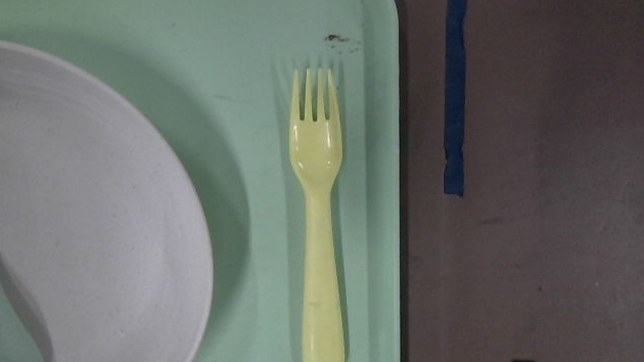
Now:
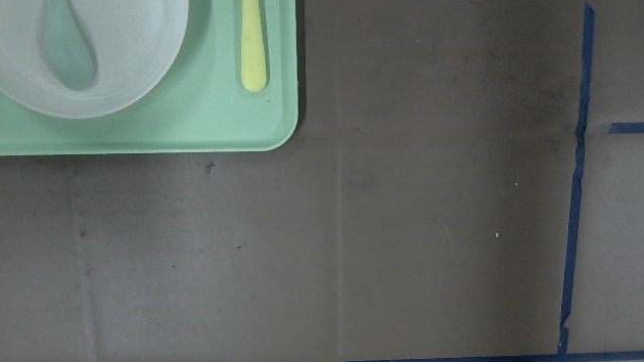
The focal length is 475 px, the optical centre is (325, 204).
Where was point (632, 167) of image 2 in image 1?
out of view
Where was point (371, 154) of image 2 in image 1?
out of view
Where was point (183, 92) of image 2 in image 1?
out of view
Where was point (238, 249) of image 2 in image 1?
out of view
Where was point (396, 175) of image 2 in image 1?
out of view
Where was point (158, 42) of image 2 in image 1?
[159, 312]
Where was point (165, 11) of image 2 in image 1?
[168, 263]
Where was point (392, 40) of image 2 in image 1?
[552, 286]
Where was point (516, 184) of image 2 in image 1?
out of view
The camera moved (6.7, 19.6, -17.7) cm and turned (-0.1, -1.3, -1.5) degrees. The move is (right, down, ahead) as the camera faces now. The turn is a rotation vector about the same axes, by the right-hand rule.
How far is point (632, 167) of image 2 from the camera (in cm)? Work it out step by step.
Match in image 1: out of view, so can't triangulate
Estimated depth ≈ 46.2 cm
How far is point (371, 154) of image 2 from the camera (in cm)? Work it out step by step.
Match in image 1: out of view, so can't triangulate
Estimated depth ≈ 45.1 cm
